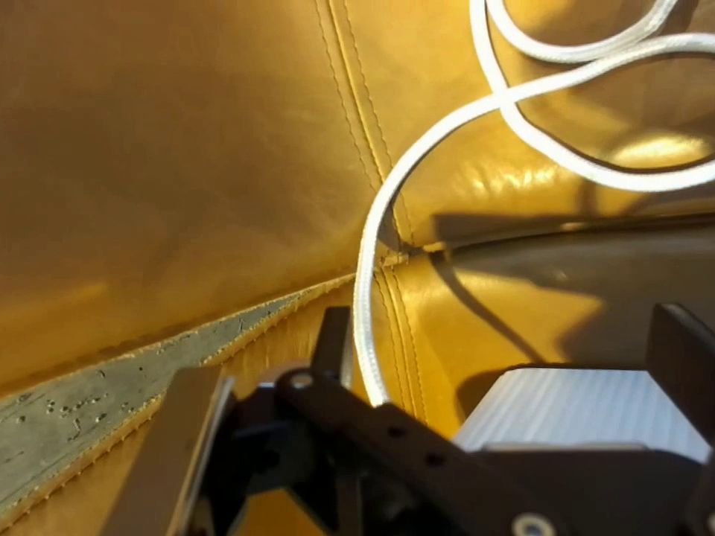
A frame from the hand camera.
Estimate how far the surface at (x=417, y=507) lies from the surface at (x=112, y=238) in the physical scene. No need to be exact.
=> Roughly 14cm.
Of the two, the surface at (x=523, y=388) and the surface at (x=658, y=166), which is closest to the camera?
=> The surface at (x=658, y=166).
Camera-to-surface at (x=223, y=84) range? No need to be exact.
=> Roughly 21cm.
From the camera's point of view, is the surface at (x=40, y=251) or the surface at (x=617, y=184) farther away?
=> The surface at (x=617, y=184).
